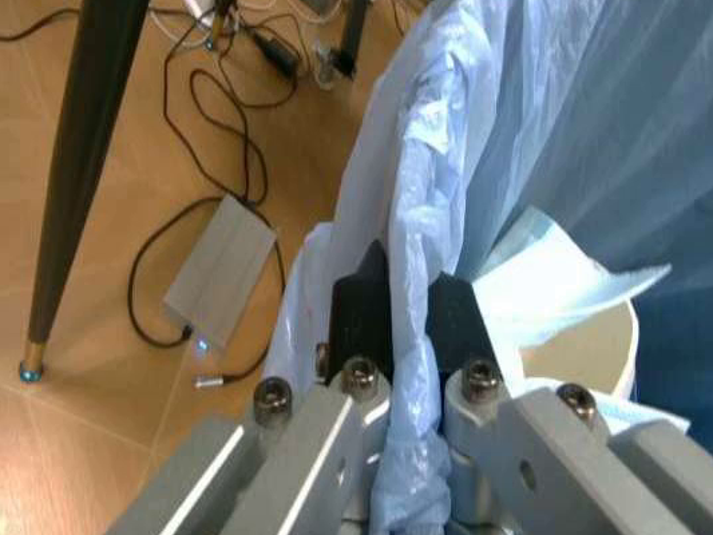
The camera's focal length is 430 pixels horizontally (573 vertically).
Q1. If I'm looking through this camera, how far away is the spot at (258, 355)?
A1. 89.8 centimetres

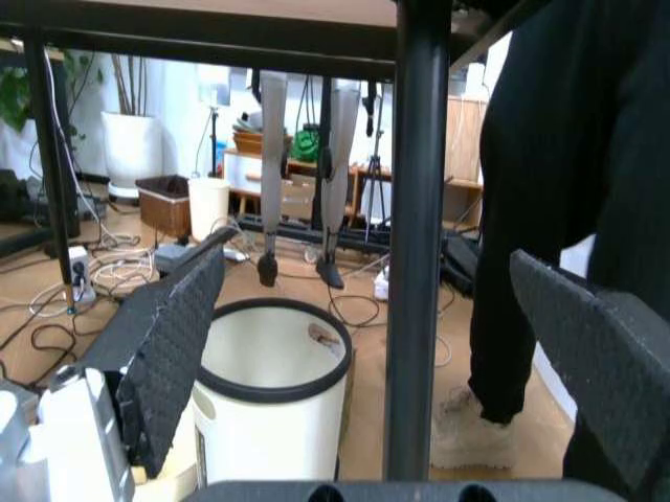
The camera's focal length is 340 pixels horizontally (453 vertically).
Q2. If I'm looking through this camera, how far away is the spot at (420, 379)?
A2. 32.4 centimetres

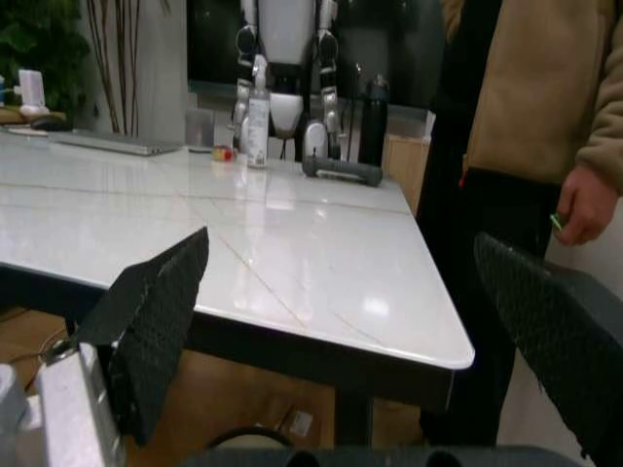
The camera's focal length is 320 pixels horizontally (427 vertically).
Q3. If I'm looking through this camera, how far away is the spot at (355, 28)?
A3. 223.0 centimetres

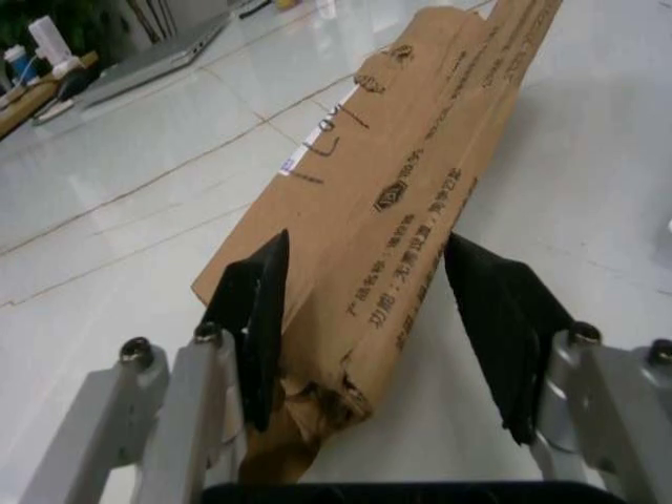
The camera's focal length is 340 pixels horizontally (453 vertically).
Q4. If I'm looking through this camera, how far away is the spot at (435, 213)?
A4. 12.4 centimetres

